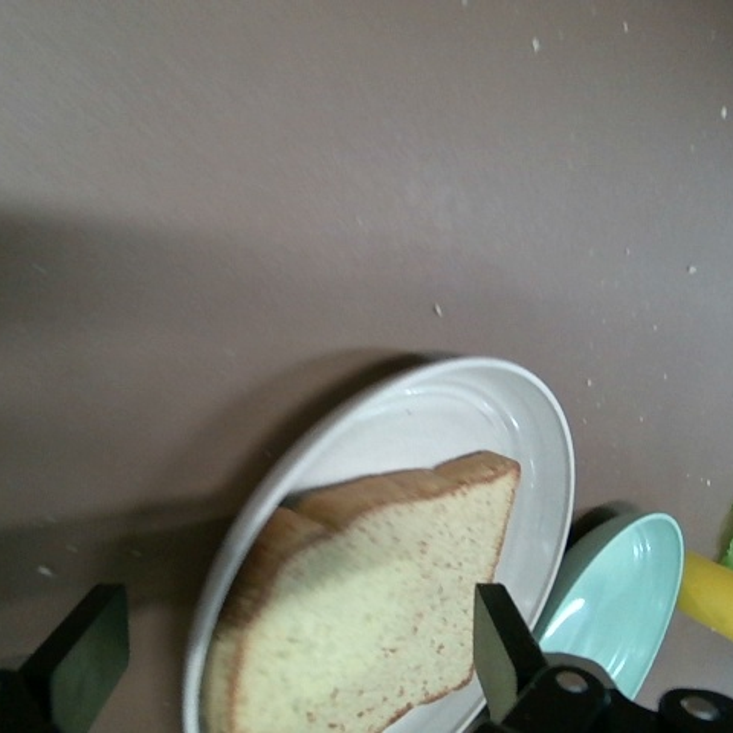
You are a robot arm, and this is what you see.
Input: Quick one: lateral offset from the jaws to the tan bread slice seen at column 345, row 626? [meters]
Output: Right 0.012 m
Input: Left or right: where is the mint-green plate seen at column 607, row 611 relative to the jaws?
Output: Right
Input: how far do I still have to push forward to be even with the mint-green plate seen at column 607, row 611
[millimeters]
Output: 242 mm
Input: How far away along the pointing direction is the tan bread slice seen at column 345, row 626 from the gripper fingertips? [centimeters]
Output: 5.0 cm
